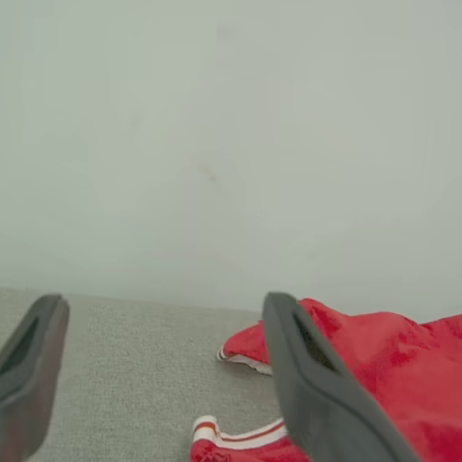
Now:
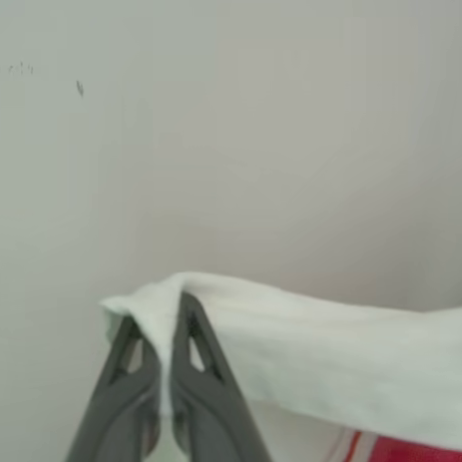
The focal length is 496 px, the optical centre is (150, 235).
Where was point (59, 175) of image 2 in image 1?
[140, 55]
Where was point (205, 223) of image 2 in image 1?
[213, 118]
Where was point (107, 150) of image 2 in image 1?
[170, 51]
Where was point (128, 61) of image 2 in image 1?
[196, 5]
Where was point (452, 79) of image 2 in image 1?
[393, 83]
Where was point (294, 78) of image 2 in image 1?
[289, 47]
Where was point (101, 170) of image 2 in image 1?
[164, 61]
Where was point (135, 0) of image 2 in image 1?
out of view
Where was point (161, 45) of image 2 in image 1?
[216, 2]
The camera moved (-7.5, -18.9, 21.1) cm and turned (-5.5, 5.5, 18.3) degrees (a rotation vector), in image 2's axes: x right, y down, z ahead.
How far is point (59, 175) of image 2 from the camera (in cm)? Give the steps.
Match in image 1: (140, 55)
Lens distortion: small
Without the rotation = (140, 55) rotated by (5.5, -5.5, -18.3) degrees = (25, 18)
Disparity in y = 18 - 175 = -157 px
Pixels from centre = 18 - 235 = -217 px
Depth = (focal length * move down - pixels from centre * move ahead) / disparity = (496 * (-18.9) - (-217) * 21.1) / (-157) = (-9374.4 - (-4578.7)) / (-157) = -4795.7 / (-157) = 30.5 cm
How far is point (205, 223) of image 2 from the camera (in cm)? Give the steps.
Match in image 1: (213, 118)
Lens distortion: small
Without the rotation = (213, 118) rotated by (5.5, -5.5, -18.3) degrees = (118, 61)
Disparity in y = 61 - 223 = -162 px
Pixels from centre = 61 - 235 = -174 px
Depth = (focal length * move down - pixels from centre * move ahead) / disparity = (496 * (-18.9) - (-174) * 21.1) / (-162) = (-9374.4 - (-3671.4)) / (-162) = -5703 / (-162) = 35.2 cm
